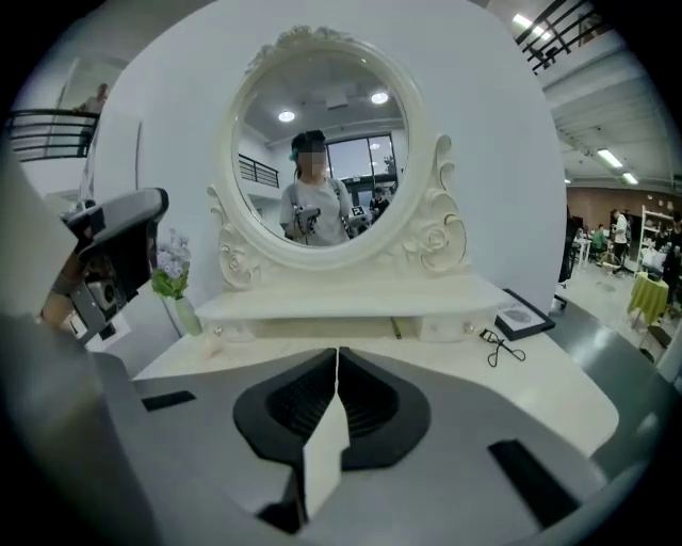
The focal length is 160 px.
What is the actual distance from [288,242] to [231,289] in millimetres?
250

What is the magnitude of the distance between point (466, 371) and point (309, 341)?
316 millimetres

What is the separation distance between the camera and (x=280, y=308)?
32.6 centimetres

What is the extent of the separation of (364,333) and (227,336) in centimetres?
35.1

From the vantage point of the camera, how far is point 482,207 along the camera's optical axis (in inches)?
12.26

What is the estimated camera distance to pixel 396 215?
32.6 centimetres

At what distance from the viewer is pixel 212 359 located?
0.960 feet

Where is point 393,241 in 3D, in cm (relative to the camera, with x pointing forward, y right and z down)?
(34.4, 11.2, -6.5)

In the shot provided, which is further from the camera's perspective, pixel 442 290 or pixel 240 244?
pixel 240 244

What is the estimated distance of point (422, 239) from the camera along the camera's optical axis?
1.077 feet

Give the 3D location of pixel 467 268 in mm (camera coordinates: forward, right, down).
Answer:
(335, 302, -7)

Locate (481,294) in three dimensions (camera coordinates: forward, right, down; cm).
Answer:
(25.7, 27.1, 4.7)

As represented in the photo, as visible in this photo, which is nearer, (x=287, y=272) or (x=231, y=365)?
(x=231, y=365)

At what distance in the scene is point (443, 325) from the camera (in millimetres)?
264

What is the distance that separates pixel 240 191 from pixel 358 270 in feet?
1.253

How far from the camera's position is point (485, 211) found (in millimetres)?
315

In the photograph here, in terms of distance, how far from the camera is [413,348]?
0.282m

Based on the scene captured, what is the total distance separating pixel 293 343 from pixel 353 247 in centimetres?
26.0

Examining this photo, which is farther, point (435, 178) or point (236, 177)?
point (236, 177)

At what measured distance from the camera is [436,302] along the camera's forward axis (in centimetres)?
26.9

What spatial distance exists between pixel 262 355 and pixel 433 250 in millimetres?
444
